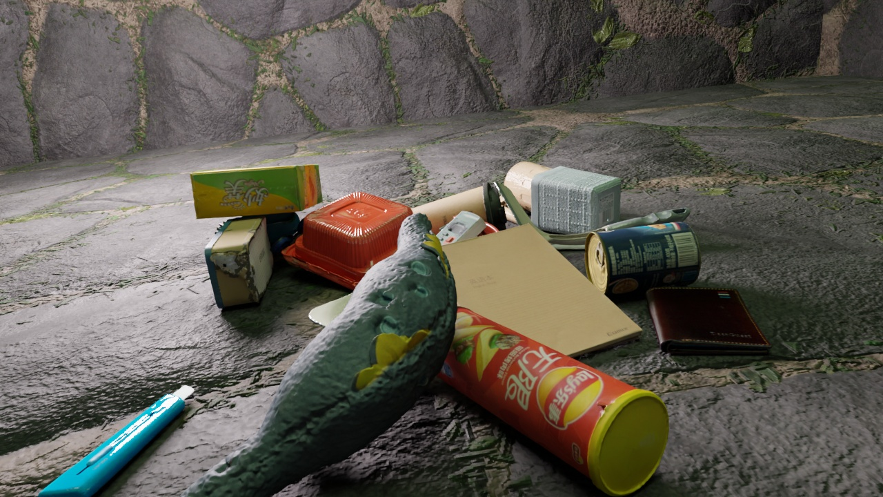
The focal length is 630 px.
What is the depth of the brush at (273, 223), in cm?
106.3
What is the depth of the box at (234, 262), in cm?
87.1
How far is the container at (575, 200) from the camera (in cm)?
97.4
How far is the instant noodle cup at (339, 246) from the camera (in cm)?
88.7
